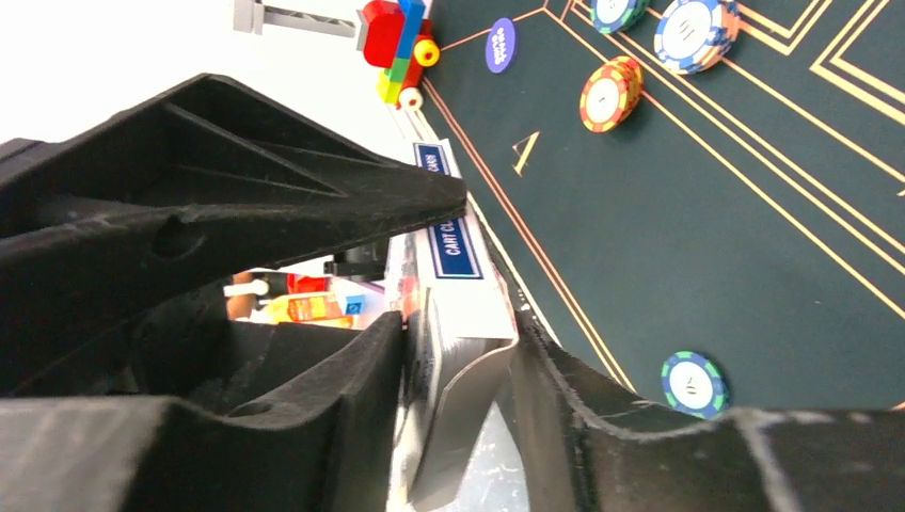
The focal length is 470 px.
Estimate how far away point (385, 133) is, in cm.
70.4
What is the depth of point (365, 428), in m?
0.084
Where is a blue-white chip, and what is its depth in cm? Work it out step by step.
Location: (693, 29)
Edge pixels: (655, 35), (727, 35)
Span in pixels = 727 - 655 = 72 px
Real span ≈ 3.9 cm
Distance from the camera = focal length * real span / span in pixels = 470 * 3.9 / 72 = 25.5 cm
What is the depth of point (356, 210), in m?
0.110
